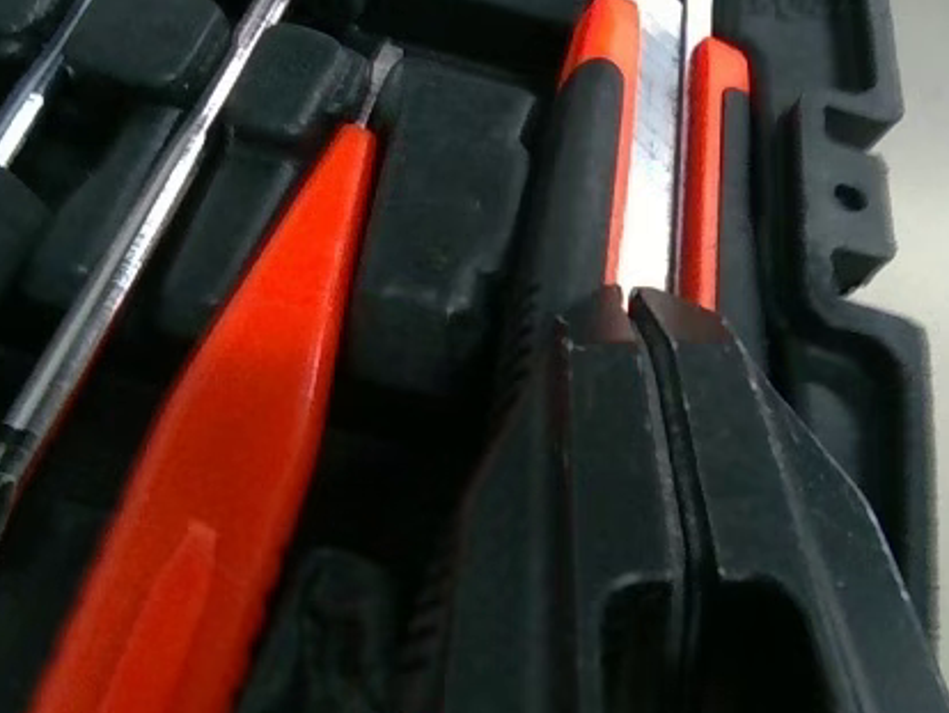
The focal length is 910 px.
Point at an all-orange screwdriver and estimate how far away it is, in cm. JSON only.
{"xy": [237, 523], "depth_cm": 8.9}
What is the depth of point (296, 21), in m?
0.142
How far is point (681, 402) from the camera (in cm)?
6.9
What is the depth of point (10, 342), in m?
0.106
